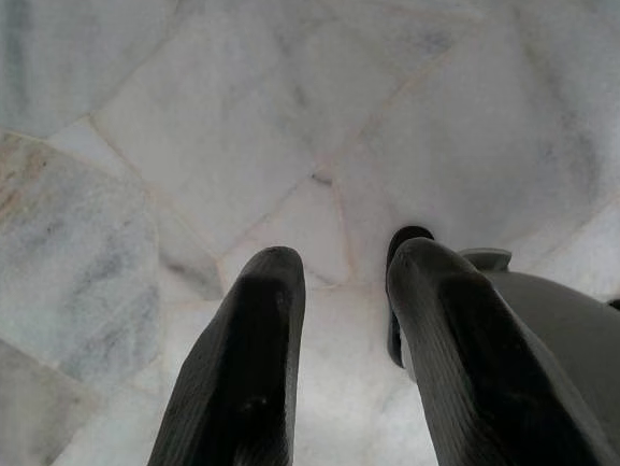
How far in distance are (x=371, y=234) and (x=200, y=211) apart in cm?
26.6

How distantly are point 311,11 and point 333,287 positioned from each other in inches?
16.42

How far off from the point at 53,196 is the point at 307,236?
42.6cm

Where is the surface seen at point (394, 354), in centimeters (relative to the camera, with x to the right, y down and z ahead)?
(12.6, 18.0, 65.2)

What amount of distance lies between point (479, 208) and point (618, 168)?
0.201 meters

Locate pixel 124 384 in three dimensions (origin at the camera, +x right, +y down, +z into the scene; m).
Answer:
(-0.299, 0.244, 0.714)

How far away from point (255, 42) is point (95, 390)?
0.609 m

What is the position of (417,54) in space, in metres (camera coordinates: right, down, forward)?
(0.158, -0.262, 0.639)

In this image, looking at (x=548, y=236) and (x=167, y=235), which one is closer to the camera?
(x=548, y=236)

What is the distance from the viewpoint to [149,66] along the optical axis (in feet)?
2.282

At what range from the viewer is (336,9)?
65.4cm

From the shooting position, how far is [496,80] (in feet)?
2.057

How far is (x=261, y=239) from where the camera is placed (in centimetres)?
67.5

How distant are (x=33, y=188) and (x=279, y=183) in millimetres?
413

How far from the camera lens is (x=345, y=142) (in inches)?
25.74

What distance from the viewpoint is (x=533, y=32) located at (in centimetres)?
62.2

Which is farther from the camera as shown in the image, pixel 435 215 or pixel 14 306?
pixel 14 306

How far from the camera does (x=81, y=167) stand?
716mm

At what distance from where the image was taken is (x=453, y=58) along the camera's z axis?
0.633 m

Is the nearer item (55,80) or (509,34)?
(509,34)

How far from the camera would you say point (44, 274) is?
728 mm
